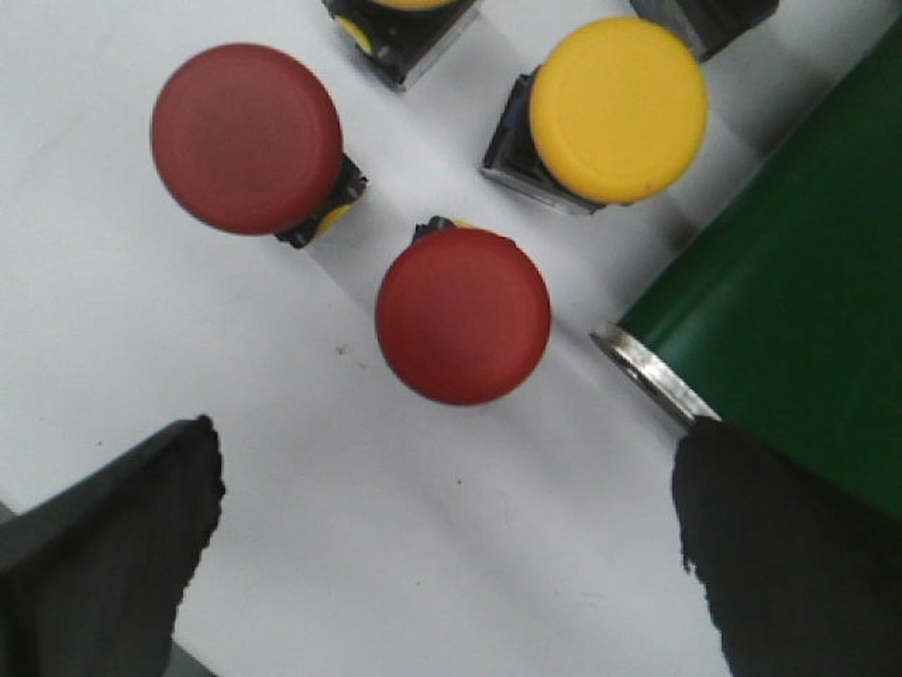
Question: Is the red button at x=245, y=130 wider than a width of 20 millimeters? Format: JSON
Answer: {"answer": true}

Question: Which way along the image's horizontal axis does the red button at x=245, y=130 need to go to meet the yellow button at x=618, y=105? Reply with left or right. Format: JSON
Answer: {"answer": "right"}

